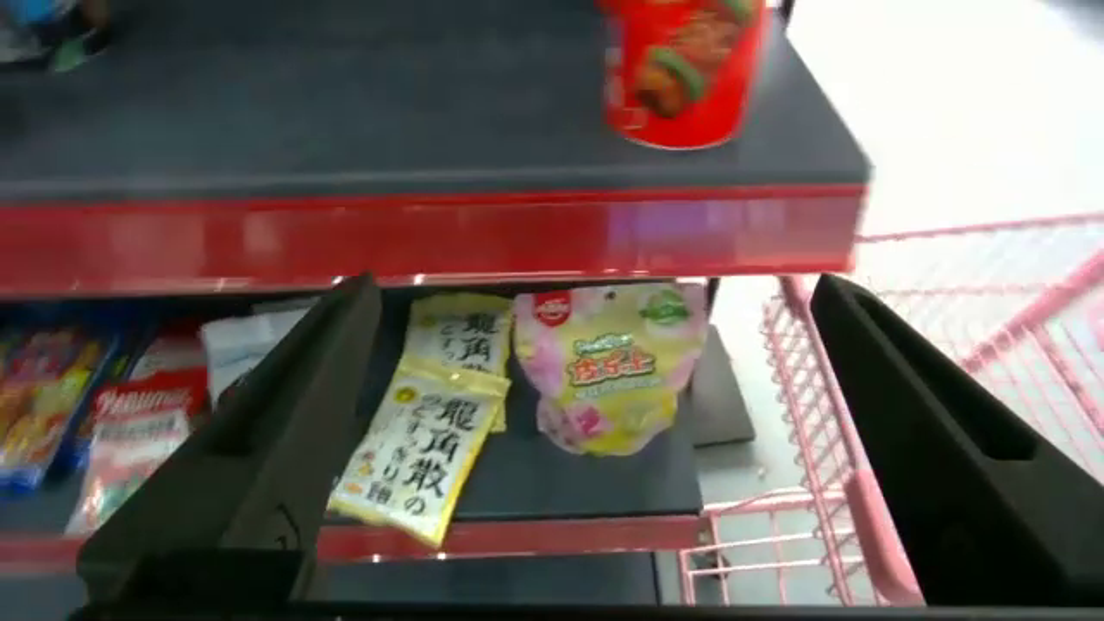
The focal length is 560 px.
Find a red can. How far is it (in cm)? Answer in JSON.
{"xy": [683, 42], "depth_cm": 22.0}
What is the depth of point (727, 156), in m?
0.256
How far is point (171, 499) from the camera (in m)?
0.067
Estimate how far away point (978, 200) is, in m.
1.537
